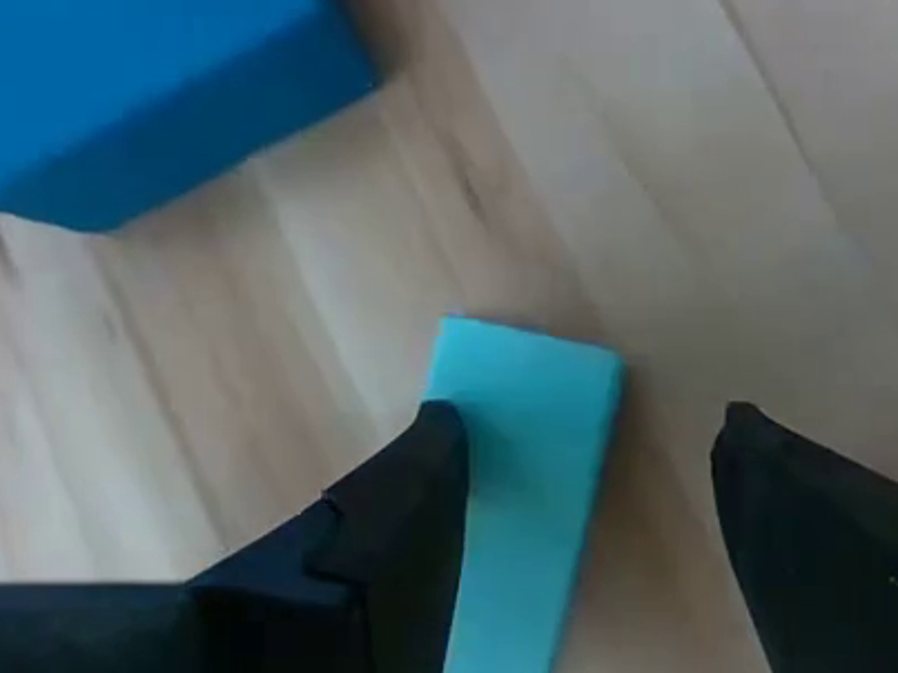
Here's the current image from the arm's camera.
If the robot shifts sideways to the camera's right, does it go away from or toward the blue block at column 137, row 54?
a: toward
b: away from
b
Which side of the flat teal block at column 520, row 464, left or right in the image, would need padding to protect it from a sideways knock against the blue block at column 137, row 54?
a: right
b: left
b
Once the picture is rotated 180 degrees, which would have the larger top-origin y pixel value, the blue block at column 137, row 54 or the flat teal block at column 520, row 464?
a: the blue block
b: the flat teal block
a
